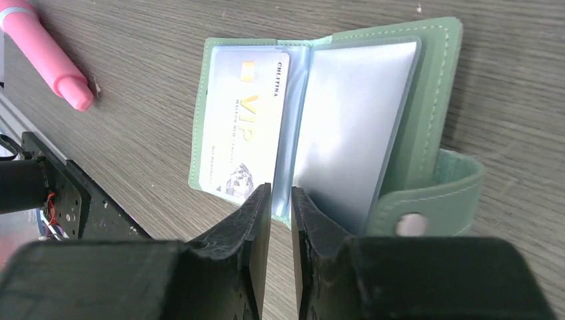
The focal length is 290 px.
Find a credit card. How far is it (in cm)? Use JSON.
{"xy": [248, 71], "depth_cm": 16.4}
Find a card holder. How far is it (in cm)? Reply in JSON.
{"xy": [432, 181], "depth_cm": 10.4}
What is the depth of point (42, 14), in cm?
35.8
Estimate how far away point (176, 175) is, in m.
0.230
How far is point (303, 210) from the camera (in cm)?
10.8
